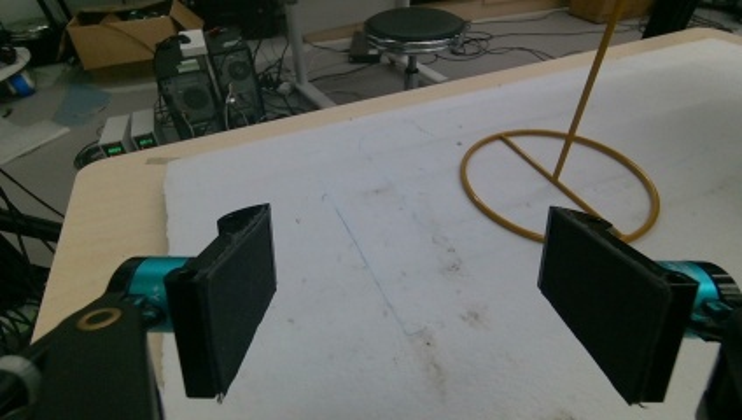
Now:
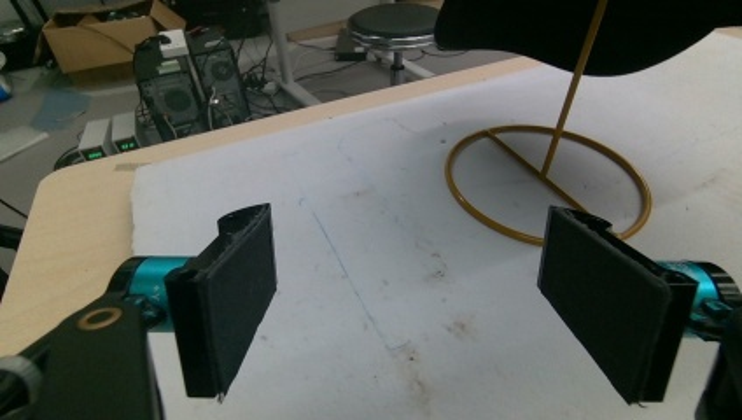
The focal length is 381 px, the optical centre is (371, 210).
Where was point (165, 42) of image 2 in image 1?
[185, 42]
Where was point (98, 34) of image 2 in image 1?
[120, 32]
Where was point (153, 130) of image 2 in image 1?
[170, 127]
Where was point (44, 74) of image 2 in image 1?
[66, 70]
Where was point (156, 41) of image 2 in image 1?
[176, 40]
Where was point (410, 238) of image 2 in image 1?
[427, 234]
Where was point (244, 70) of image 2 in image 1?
[260, 70]
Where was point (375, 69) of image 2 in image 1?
[389, 71]
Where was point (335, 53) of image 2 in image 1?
[349, 55]
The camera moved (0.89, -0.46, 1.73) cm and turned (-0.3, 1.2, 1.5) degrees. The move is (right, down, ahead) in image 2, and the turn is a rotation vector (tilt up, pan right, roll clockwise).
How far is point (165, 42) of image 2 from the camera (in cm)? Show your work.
Match in image 1: (185, 42)
Lens distortion: small
Without the rotation = (185, 42) rotated by (0.3, -1.2, -1.5) degrees = (170, 43)
Disparity in x = 170 - 165 = 5 px, too small to triangulate
Depth ≈ 137.8 cm
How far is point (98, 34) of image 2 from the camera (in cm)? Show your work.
Match in image 1: (120, 32)
Lens distortion: small
Without the rotation = (120, 32) rotated by (0.3, -1.2, -1.5) degrees = (103, 34)
Disparity in x = 103 - 98 = 5 px, too small to triangulate
Depth ≈ 195.0 cm
